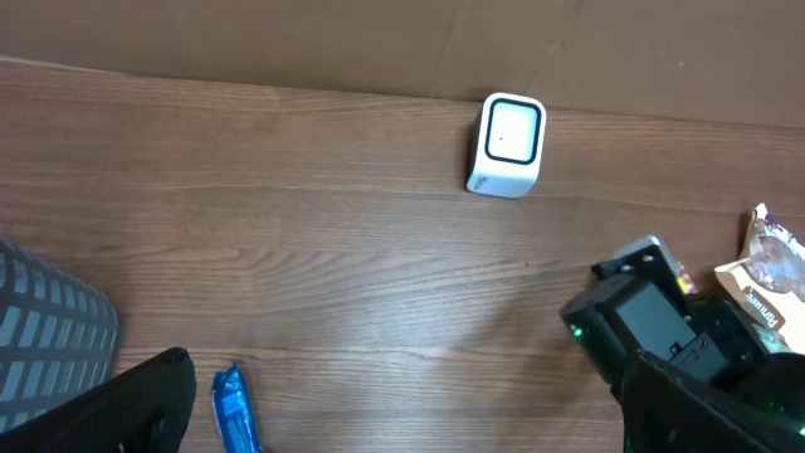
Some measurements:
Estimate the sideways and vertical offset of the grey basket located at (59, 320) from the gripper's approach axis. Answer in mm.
284 mm to the left; 142 mm down
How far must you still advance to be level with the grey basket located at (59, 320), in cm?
About 19.3 cm
